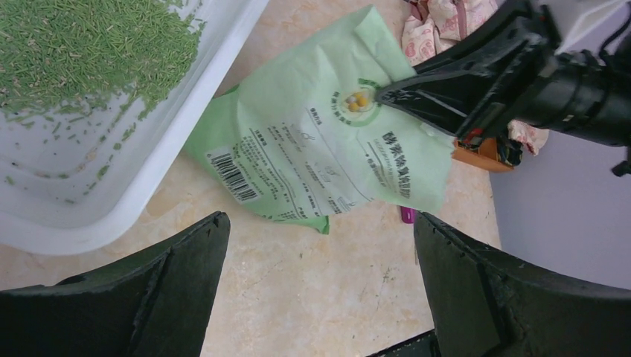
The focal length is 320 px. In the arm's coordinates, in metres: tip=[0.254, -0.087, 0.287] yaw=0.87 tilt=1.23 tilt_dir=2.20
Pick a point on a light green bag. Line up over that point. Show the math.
Light green bag: pixel (312, 152)
Going straight down, the gripper lands at: (186, 250)
Offset right in the picture ≈ 0.071 m
Offset up in the picture ≈ 0.087 m
Picture right, in the arm's axes = (cos(yaw), sin(yaw)) = (cos(0.87), sin(0.87)) = (0.645, 0.764)
Picture up, in the arm's axes = (-sin(yaw), cos(yaw)) = (-0.764, 0.645)
Move = offset right × picture right + offset up × picture up = 0.071 × (0.645, 0.764) + 0.087 × (-0.764, 0.645) = (-0.021, 0.110) m
New position = tip + move = (0.254, -0.087) + (-0.021, 0.110) = (0.233, 0.023) m
Length of the move = √((-0.021)² + 0.110²) = 0.112 m
Lined up before the move (within 0.02 m)? 0.112 ≥ 0.02, so no
